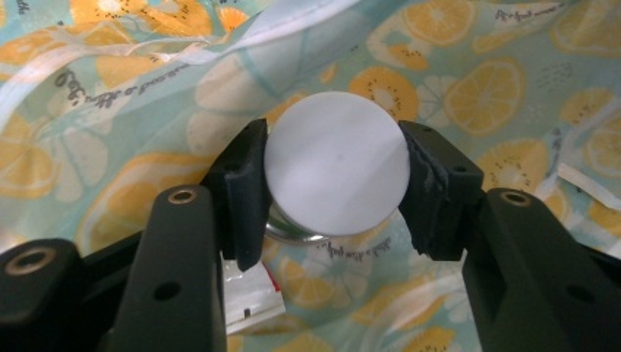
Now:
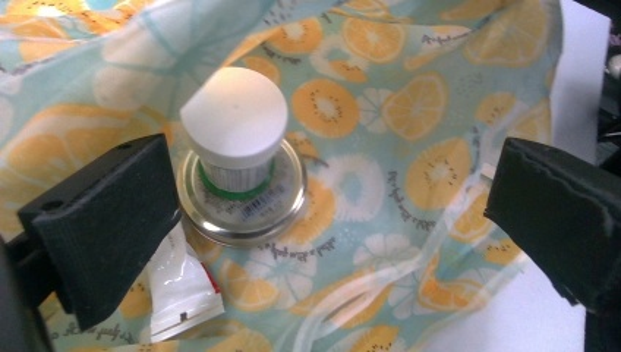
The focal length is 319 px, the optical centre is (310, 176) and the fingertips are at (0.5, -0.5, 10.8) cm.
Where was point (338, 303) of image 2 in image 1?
[399, 313]
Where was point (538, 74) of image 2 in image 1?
out of view
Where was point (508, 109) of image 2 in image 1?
[601, 106]
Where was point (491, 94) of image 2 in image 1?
[582, 90]
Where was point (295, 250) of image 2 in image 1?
[351, 249]
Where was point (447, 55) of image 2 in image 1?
[527, 37]
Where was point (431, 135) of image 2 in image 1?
[500, 131]
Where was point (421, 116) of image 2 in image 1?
[489, 108]
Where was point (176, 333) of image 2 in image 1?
[241, 328]
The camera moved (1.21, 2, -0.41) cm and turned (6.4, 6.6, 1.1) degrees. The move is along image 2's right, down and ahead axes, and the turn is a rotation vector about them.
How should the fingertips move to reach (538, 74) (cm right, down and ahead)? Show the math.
In image 1: out of view, so can't triangulate
Depth ≈ 18.1 cm
Right of the camera ≈ 13.1 cm
Down from the camera ≈ -5.9 cm
From the fingertips = (right, down, depth) − fingertips = (13.1, -5.9, 18.1) − (0.5, -0.5, 10.8) = (12.6, -5.4, 7.3) cm
Between the fingers? no
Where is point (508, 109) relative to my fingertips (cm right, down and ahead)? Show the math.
In image 1: (601, 106)
Lens distortion: small
With the camera's turn undone = (601, 106) rotated by (-6.4, -6.6, -1.1) degrees = (535, 143)
Parallax in y = 143 − 109 = 34 px
Pixels from centre = 143 − 176 = -33 px
Depth = (focal length × move down − pixels from centre × move ahead) ÷ parallax = (319 × 2 − (-33) × (-0.41)) ÷ 34 = (638 − 13.53) ÷ 34 = 624.47 ÷ 34 = 18.4 cm
Right of the camera ≈ 11.6 cm
Down from the camera ≈ -3.9 cm
From the fingertips = (right, down, depth) − fingertips = (11.6, -3.9, 18.4) − (0.5, -0.5, 10.8) = (11.1, -3.4, 7.6) cm
Between the fingers? no
